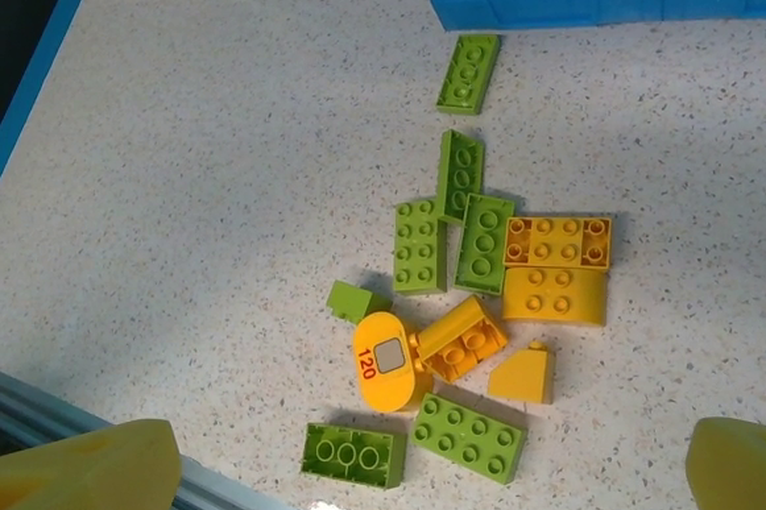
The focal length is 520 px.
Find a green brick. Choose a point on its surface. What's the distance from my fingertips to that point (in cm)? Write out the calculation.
Where the fingertips would meet: pixel (431, 444), depth ≈ 9.3 cm
Green brick: pixel (472, 439), depth ≈ 30.1 cm
Forward = object depth − fingertip depth = 30.1 − 9.3 = 20.8 cm
Right of the fingertips ≈ 2.7 cm
Down from the fingertips ≈ 7.4 cm
Total distance = √(forward² + right² + down²) = √(20.8² + 2.7² + 7.4²) = 22.2 cm
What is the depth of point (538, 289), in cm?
31.2
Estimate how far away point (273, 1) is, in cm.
51.8
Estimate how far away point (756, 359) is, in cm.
27.4
